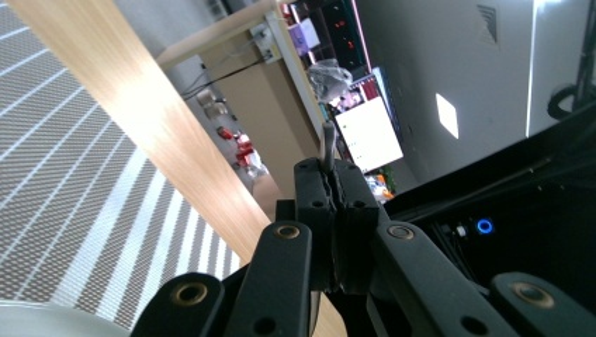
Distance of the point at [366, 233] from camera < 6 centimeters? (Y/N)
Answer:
N
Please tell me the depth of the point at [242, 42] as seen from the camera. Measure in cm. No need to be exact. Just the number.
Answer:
140
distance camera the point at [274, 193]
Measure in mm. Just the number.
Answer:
2290
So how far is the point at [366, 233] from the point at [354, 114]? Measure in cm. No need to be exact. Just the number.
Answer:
201
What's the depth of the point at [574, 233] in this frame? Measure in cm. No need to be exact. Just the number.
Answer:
128
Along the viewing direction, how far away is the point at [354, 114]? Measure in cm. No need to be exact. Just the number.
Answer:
203
